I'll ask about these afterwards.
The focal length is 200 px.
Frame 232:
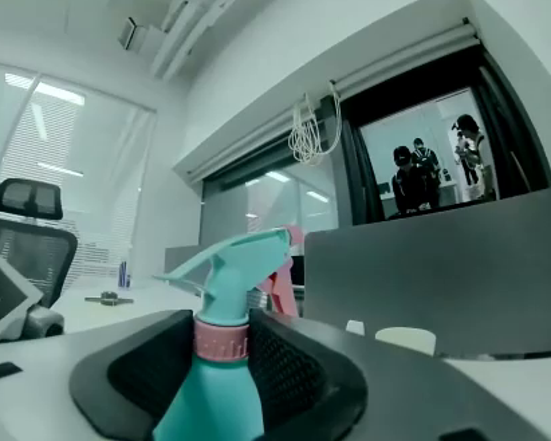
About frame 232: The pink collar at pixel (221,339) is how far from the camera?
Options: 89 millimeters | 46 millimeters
89 millimeters
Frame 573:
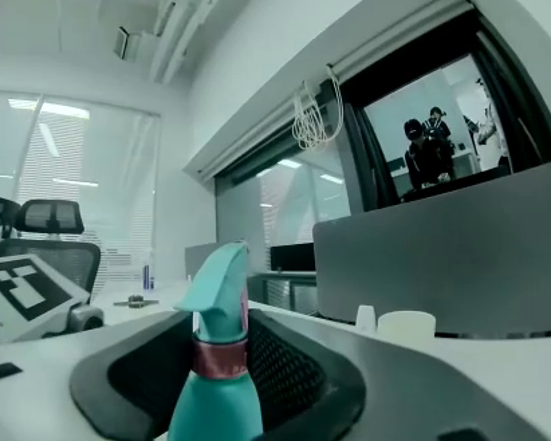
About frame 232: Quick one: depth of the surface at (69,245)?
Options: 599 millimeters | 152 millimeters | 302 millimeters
599 millimeters
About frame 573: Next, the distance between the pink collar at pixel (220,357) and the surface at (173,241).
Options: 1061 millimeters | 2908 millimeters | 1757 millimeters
1757 millimeters
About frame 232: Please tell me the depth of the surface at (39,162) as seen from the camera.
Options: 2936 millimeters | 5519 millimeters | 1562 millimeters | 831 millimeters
831 millimeters
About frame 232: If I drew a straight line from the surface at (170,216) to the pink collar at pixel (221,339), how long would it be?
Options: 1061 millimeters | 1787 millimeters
1787 millimeters
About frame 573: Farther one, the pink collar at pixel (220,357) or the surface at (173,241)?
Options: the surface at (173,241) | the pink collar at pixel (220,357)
the surface at (173,241)
